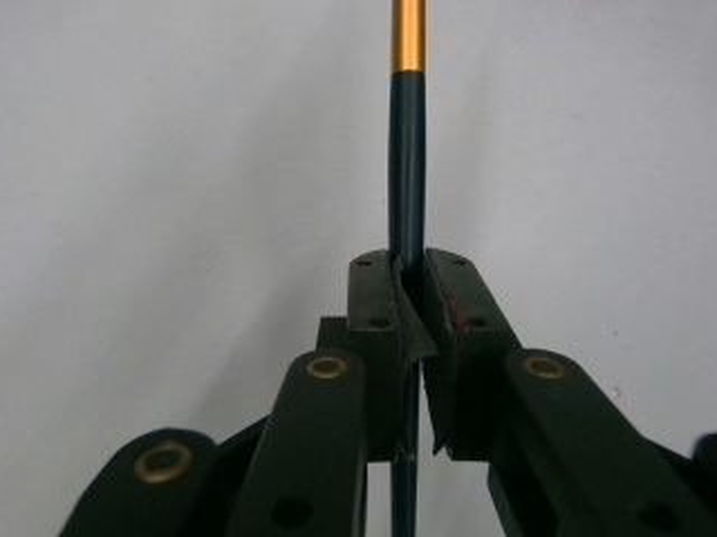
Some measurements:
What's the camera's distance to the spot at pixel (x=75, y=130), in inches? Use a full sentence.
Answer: The spot at pixel (x=75, y=130) has a depth from the camera of 5.9in.
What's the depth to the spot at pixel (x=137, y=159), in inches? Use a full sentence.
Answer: The depth of the spot at pixel (x=137, y=159) is 5.9in.
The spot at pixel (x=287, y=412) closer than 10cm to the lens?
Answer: Yes.
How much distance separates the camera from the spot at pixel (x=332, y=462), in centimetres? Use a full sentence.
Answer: Measured from the camera, the spot at pixel (x=332, y=462) is 5.5cm away.
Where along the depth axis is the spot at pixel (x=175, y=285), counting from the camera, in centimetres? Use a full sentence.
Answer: In camera coordinates, the spot at pixel (x=175, y=285) has a depth of 14.2cm.
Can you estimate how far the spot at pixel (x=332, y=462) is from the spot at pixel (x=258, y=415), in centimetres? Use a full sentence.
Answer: distance from the spot at pixel (x=258, y=415) to the spot at pixel (x=332, y=462) is roughly 8.8cm
